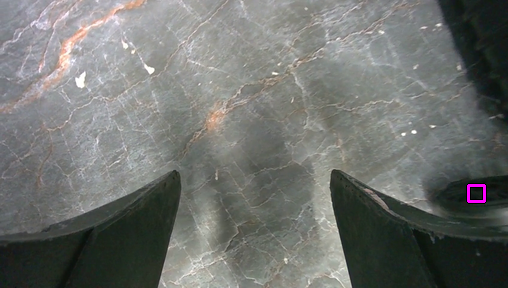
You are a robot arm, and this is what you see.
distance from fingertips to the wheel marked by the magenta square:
12.8 cm.
